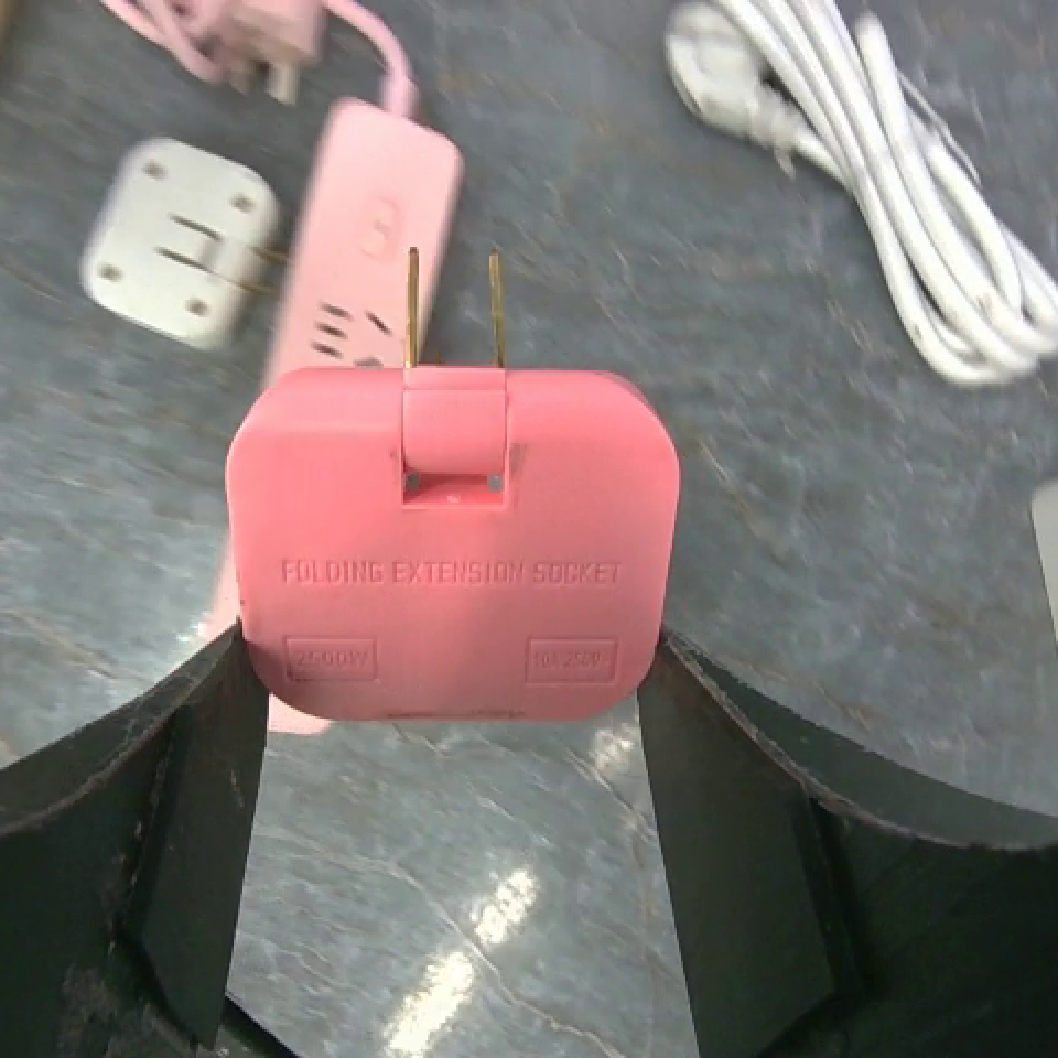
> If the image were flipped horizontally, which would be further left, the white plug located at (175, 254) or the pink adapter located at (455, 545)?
The pink adapter
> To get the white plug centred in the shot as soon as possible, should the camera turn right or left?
Left
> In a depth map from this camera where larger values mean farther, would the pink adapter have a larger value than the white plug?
No
